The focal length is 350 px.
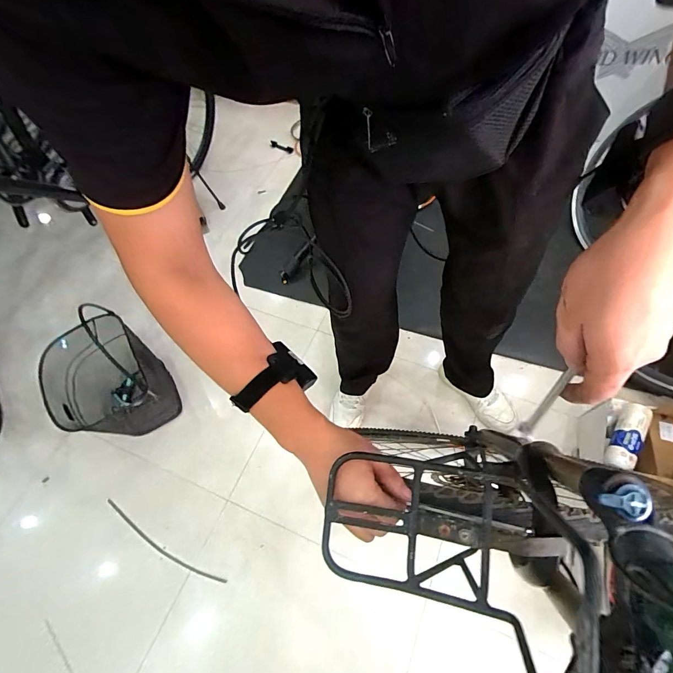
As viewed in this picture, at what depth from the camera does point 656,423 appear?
2.672ft

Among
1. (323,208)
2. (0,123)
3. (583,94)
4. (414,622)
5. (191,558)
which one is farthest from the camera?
(0,123)

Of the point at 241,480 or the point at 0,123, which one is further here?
the point at 0,123

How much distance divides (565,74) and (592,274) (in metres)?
0.294

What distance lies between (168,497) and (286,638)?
0.519m

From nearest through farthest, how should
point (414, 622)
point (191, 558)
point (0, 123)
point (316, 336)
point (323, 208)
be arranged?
1. point (323, 208)
2. point (414, 622)
3. point (191, 558)
4. point (316, 336)
5. point (0, 123)

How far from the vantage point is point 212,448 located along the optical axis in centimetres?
113.0

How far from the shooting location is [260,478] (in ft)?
3.442

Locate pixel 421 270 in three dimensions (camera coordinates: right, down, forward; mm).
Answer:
(309, -238, 1246)

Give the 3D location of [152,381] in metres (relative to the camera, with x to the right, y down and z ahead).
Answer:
(-0.573, 0.143, 1.162)

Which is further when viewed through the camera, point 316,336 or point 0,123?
point 0,123

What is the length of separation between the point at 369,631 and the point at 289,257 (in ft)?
4.017

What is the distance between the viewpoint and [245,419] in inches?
45.58

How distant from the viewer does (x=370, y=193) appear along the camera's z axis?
1.580ft

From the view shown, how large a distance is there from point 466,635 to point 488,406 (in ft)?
1.905

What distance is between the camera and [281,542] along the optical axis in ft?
3.288

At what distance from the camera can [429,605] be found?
88.5 centimetres

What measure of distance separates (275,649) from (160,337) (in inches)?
41.35

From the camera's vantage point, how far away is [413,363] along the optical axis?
3.839 feet

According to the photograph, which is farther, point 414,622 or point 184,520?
point 184,520

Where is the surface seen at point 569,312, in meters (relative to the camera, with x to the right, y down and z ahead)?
(0.162, -0.017, 0.229)

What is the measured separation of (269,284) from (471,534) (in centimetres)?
120.1

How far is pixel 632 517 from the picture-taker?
0.236 m
